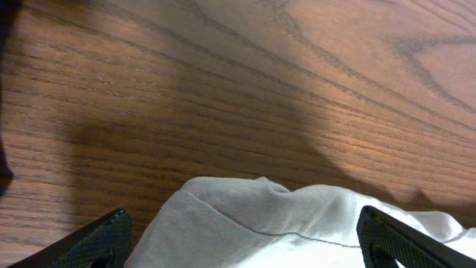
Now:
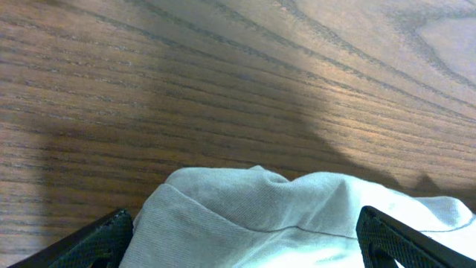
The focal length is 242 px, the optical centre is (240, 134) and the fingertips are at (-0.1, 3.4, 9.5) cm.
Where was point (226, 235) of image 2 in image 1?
[234, 235]
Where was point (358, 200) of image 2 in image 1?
[353, 211]
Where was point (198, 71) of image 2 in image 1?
[212, 91]
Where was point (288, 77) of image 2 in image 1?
[293, 97]
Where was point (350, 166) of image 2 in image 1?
[348, 180]
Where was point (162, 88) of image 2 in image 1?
[180, 106]
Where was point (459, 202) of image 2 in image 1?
[450, 218]
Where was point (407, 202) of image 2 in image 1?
[400, 215]
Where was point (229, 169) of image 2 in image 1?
[238, 179]
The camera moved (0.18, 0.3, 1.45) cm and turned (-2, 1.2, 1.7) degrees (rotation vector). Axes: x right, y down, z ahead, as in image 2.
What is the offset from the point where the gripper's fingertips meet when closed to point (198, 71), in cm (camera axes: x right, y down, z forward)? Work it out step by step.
Same point in image 1: (212, 91)
Lens distortion: small
Without the rotation = (212, 91) rotated by (2, -1.2, -1.7) degrees = (205, 83)
Shift in y = 83 − 71 = 12 px
Pixels from centre = 83 − 134 = -51 px
Depth = (focal length × move down − pixels from centre × move ahead) / shift = (242 × 0.3 − (-51) × 1.45) / 12 = (72.6 − (-73.95)) / 12 = 146.55 / 12 = 12.2 cm
Right of the camera = (x − centre x) × depth / focal length = (198 − 240) × 12.2 / 242 = -2.1 cm
Down from the camera = (y − centre y) × depth / focal length = (71 − 134) × 12.2 / 242 = -3.2 cm
Offset = (right, down, depth) − fingertips = (-2.1, -3.2, 12.2) − (-0.1, 3.4, 9.5) = (-2.0, -6.6, 2.7) cm
Would the fingertips close on that exact spot? no
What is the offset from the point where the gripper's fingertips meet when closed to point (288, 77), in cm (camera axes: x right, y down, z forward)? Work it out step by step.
Same point in image 1: (293, 97)
Lens distortion: small, but there's too little parallax to triangulate reliably
Estimated depth ≈ 13.8 cm
Right of the camera = (x − centre x) × depth / focal length = (288 − 240) × 13.8 / 242 = 2.7 cm
Down from the camera = (y − centre y) × depth / focal length = (77 − 134) × 13.8 / 242 = -3.3 cm
Offset = (right, down, depth) − fingertips = (2.7, -3.3, 13.8) − (-0.1, 3.4, 9.5) = (2.8, -6.7, 4.3) cm
Would the fingertips close on that exact spot? no
